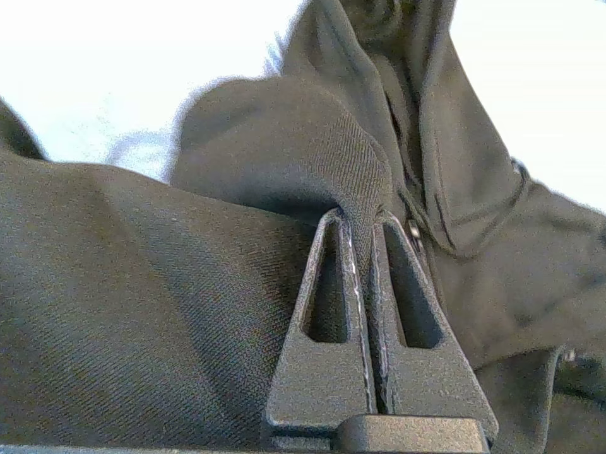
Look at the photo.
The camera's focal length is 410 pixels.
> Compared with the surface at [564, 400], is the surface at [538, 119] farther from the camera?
yes
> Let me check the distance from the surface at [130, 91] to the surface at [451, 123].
That's roughly 27.6 cm.
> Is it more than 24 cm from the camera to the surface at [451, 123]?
yes
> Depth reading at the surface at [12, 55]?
I'd say 30.6 cm.
